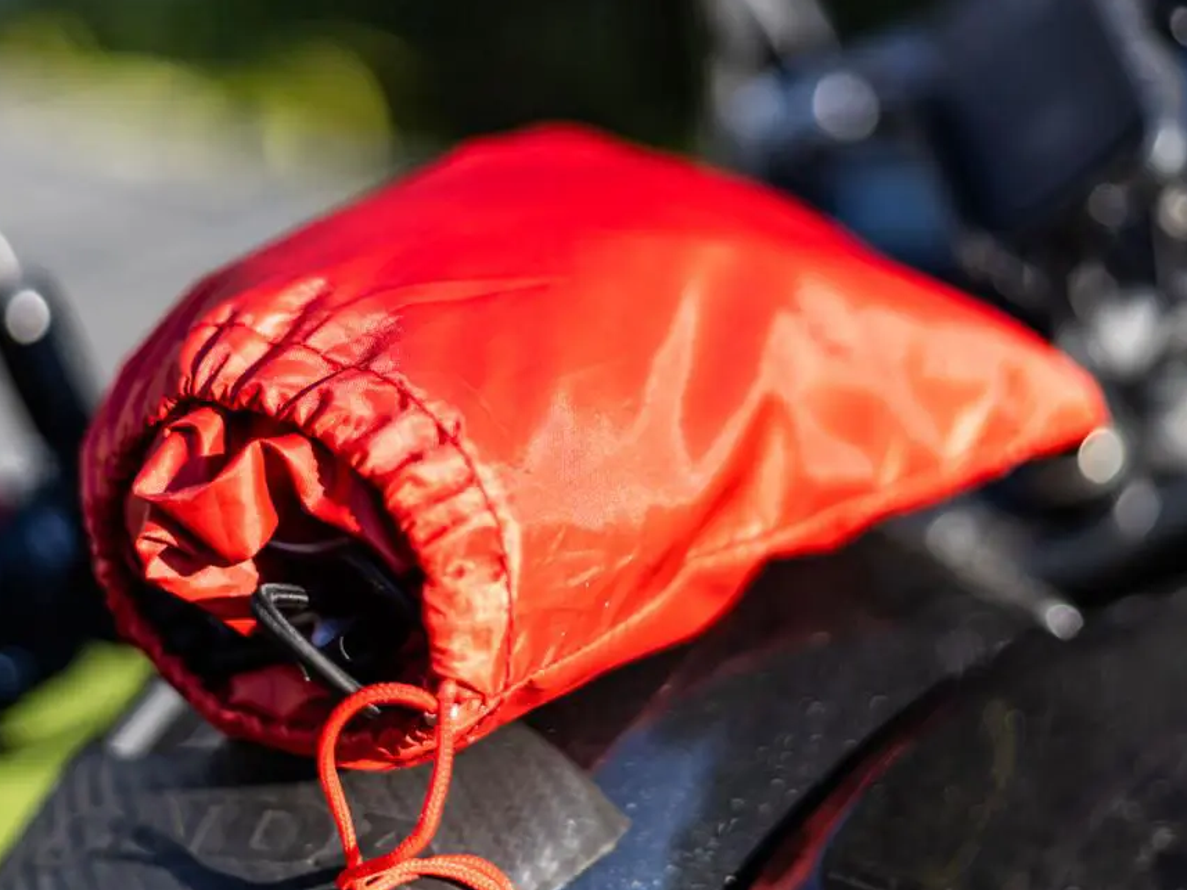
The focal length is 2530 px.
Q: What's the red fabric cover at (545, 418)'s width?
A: 12.2cm.
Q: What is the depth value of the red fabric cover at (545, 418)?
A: 54.2cm.
